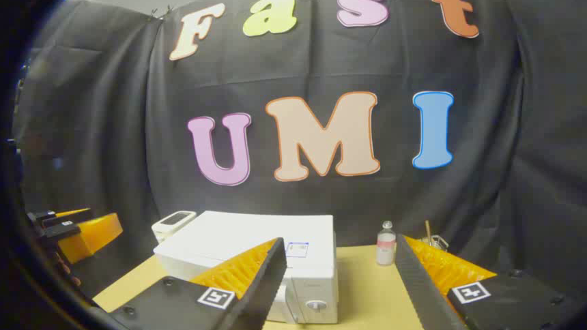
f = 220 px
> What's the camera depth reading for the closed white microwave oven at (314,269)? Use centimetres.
37.5 cm.
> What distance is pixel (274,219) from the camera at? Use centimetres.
60.2 cm.
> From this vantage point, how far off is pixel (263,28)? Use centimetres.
66.7 cm.
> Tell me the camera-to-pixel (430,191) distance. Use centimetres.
66.9 cm.
